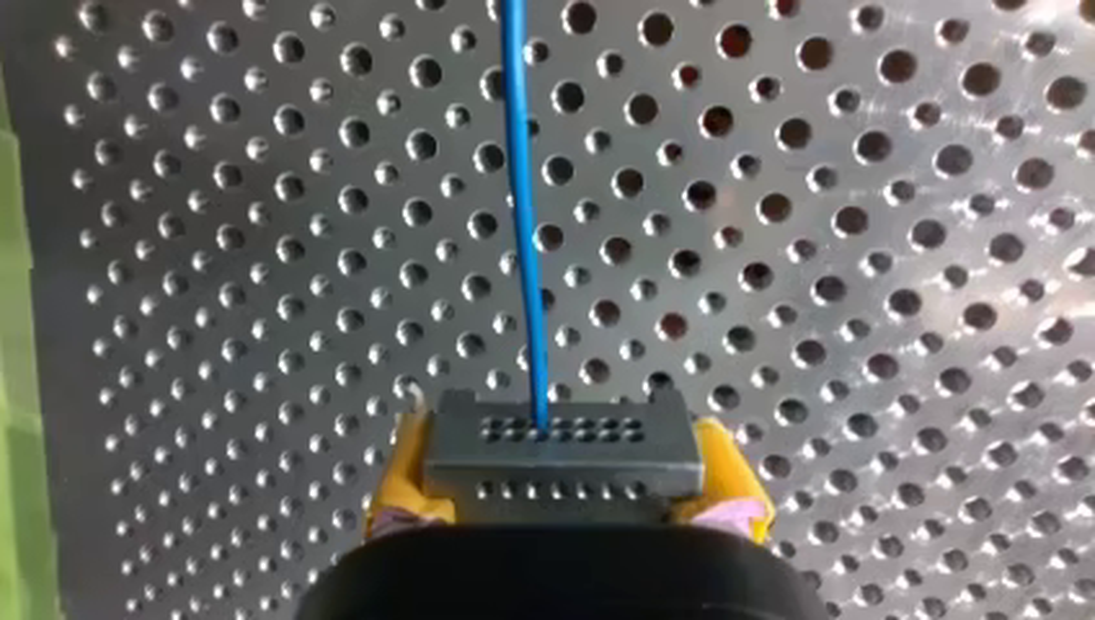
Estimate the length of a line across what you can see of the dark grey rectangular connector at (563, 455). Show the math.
Real span ~ 4.1 cm
Edge pixels: (427, 455), (698, 455)
Apparent span = 698 - 427 = 271 px
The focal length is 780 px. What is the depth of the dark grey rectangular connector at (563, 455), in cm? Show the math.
Depth = focal length * real span / apparent span = 780 * 4.1 / 271 = 11.8 cm
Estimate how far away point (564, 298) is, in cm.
23.3
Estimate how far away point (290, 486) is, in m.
0.282
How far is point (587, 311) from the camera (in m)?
0.233
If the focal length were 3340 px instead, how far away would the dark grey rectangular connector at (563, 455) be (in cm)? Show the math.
Depth = focal length * real span / apparent span = 3340 * 4.1 / 271 = 50.5 cm
